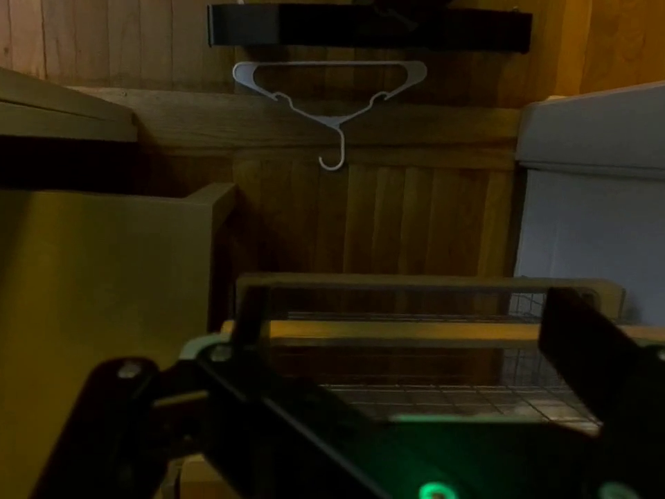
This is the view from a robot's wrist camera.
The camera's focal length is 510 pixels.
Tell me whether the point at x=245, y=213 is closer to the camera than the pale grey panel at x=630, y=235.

No

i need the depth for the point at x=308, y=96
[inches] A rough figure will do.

~40 in

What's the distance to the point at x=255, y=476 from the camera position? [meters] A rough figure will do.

~0.10 m

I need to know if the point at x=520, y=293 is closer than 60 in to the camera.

Yes

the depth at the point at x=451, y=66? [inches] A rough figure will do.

~41 in

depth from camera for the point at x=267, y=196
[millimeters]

~1042 mm

